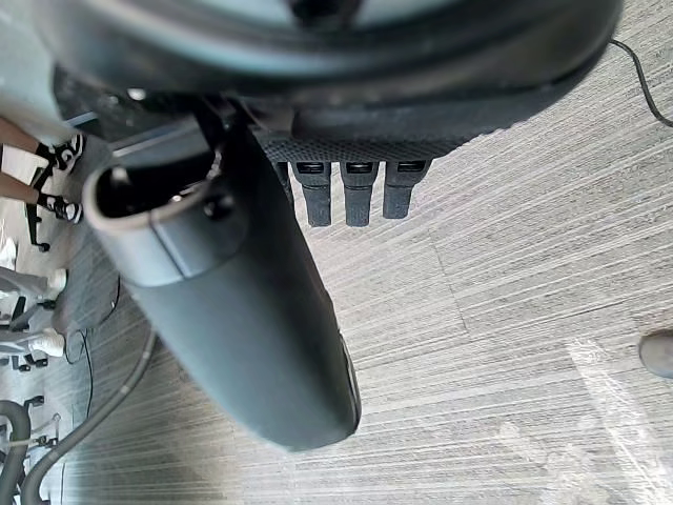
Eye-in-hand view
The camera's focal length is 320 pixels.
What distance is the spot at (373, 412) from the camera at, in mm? In camera coordinates, the spot at (373, 412) has a depth of 757mm.
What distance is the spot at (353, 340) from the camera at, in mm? In camera coordinates, the spot at (353, 340) has a depth of 815mm.
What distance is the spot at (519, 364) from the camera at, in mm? In camera coordinates, the spot at (519, 364) has a depth of 598mm.
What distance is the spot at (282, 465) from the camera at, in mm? In camera coordinates, the spot at (282, 465) has a depth of 890mm.
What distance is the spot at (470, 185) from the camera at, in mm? In camera coordinates, the spot at (470, 185) has a depth of 695mm.
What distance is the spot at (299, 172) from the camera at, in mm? In camera coordinates, the spot at (299, 172) has a depth of 120mm.
